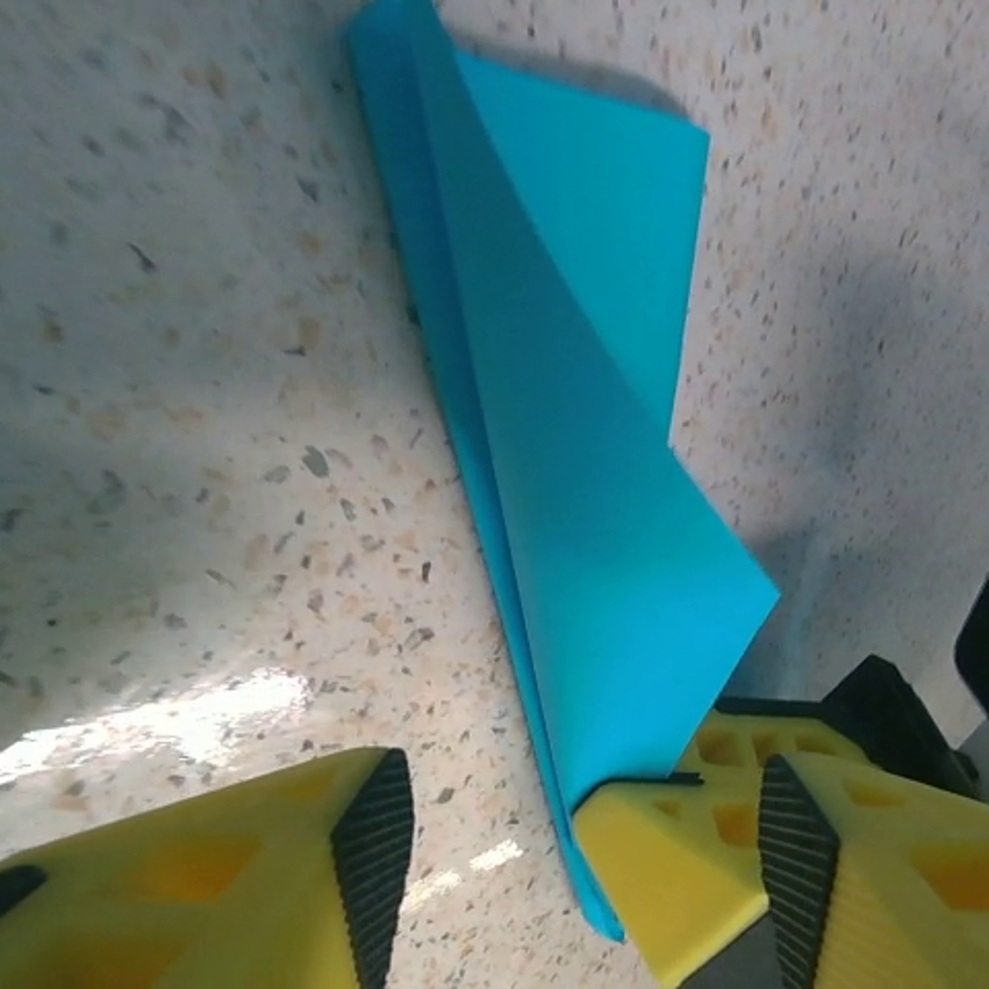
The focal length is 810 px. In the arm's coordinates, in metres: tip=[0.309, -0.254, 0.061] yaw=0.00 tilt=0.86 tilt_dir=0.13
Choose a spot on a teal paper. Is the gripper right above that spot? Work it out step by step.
Teal paper: at (544, 200)
Where the gripper would land: (340, 635)
Offset right in the image ≈ 0.044 m
Offset up in the image ≈ 0.063 m
Image right, in the arm's axes = (cos(yaw), sin(yaw)) = (cos(0.00), sin(0.00)) = (1.000, 0.000)
Image up, in the arm's axes = (-sin(yaw), cos(yaw)) = (0.000, 1.000)
Move = offset right × image right + offset up × image up = 0.044 × (1.000, 0.000) + 0.063 × (0.000, 1.000) = (0.044, 0.063) m
Goal = tip + move = (0.309, -0.254) + (0.044, 0.063) = (0.353, -0.191) m
Length of the move = √(0.044² + 0.063²) = 0.077 m
Lined up (within 0.02 m)? 0.077 ≥ 0.02, so no
